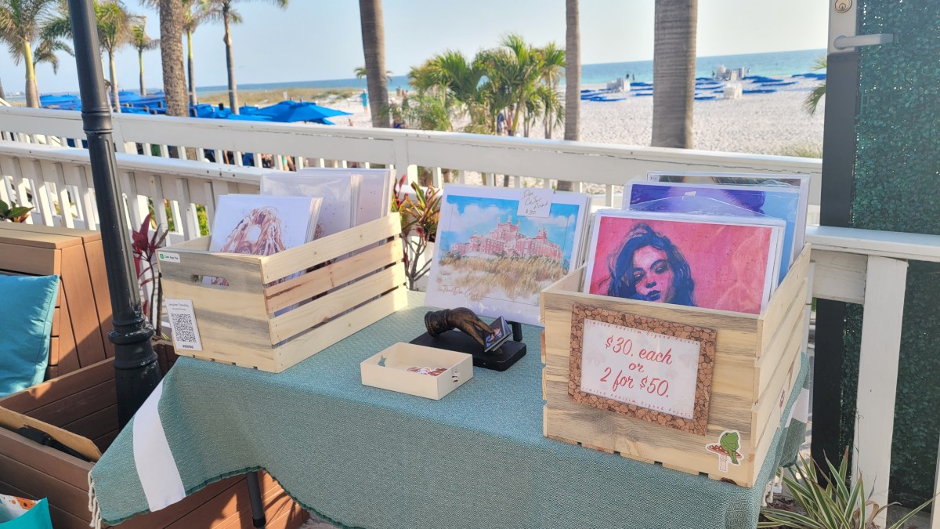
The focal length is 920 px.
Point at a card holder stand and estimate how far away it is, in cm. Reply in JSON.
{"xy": [476, 349], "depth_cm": 165.6}
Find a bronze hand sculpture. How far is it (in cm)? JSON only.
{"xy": [457, 322], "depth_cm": 165.6}
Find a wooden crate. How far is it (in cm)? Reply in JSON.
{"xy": [733, 380], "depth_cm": 145.0}
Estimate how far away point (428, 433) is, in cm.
156.3
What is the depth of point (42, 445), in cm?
173.0
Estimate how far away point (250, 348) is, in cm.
165.7
